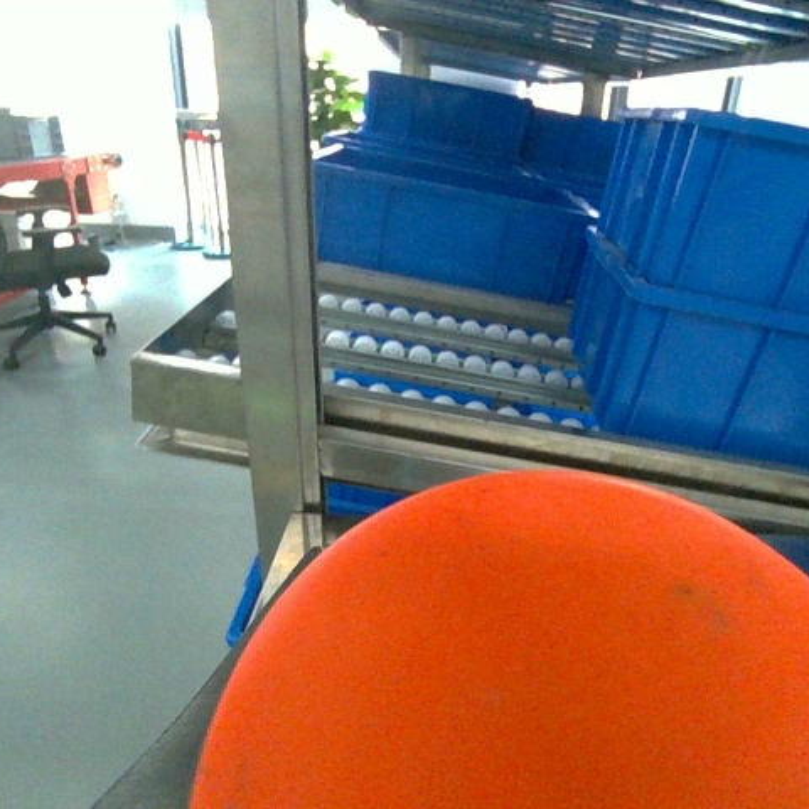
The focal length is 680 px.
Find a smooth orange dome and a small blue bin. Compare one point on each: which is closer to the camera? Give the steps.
Smooth orange dome: pixel (523, 639), depth ≈ 6.8 cm
Small blue bin: pixel (725, 206), depth ≈ 62.2 cm
Compare the depths: 6.8 < 62.2
Closer: smooth orange dome
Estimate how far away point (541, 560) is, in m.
0.074
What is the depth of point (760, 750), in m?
0.061
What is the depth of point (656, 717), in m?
0.063
